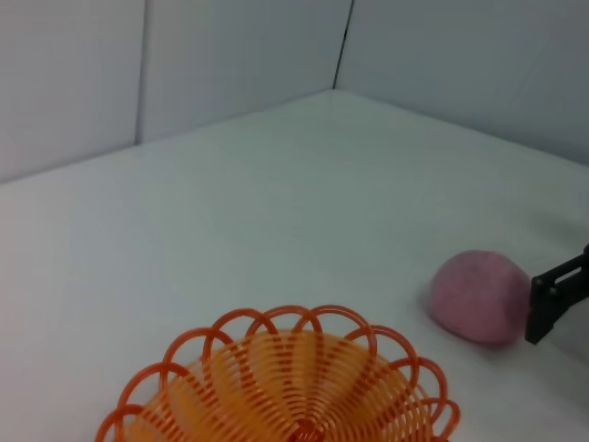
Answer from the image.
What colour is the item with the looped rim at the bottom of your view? Orange
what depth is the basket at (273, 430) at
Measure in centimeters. approximately 30.4 centimeters
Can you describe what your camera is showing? An orange basket with a looped rim sits on a white surface, with a rounded pink object to its right beside the tip of a black gripper and pale walls behind.
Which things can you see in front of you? I can see a basket, a rounded pink object, a white surface with pale walls behind it, and part of a black gripper.
